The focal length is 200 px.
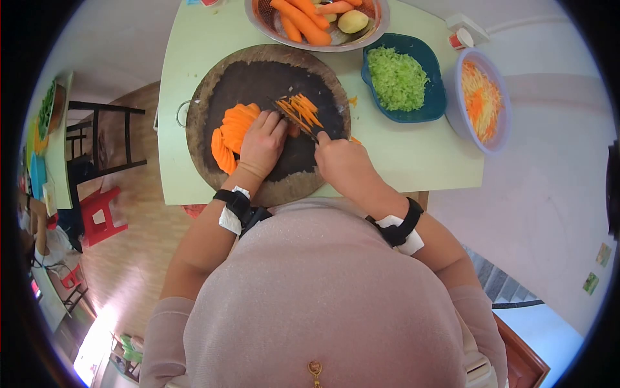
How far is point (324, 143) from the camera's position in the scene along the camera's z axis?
0.932 feet

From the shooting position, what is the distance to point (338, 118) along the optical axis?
0.384 m

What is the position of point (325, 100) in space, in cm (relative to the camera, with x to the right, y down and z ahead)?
(1.0, -18.1, 37.2)

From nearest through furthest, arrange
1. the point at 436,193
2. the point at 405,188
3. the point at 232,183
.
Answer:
1. the point at 232,183
2. the point at 405,188
3. the point at 436,193

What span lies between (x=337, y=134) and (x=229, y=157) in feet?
0.709

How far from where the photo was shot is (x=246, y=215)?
1.035 ft

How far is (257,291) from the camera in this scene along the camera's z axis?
142 mm

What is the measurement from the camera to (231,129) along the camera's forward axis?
0.330 m

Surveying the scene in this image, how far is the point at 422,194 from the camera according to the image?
1.371 meters

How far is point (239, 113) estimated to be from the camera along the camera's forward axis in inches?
12.94

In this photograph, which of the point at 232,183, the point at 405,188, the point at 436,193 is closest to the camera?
the point at 232,183

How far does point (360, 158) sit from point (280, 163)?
173 mm

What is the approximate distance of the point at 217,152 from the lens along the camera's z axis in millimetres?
342

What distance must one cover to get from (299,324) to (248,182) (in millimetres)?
244

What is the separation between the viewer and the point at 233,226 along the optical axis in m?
0.277

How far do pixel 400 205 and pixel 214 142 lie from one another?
34.5 centimetres

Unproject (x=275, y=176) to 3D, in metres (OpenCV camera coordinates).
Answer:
(-0.088, -0.028, 0.385)

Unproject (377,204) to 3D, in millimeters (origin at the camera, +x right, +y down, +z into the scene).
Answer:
(78, 19, 264)

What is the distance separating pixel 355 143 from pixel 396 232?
14.6 cm

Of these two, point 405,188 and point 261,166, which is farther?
point 405,188

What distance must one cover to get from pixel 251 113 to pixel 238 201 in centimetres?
16.5
